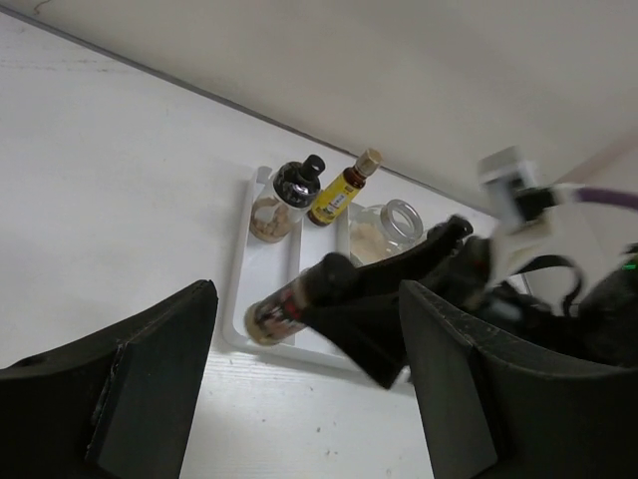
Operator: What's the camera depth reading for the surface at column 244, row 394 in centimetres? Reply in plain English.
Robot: The camera sees the surface at column 244, row 394 at a depth of 42.8 cm.
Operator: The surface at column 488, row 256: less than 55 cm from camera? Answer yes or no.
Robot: Yes
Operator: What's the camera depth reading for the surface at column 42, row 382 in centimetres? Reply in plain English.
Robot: Seen from the camera, the surface at column 42, row 382 lies at a depth of 5.7 cm.
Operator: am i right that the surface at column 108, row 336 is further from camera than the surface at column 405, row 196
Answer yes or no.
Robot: No
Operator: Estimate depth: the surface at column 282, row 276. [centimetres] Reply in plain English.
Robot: The camera is separated from the surface at column 282, row 276 by 53.0 cm.
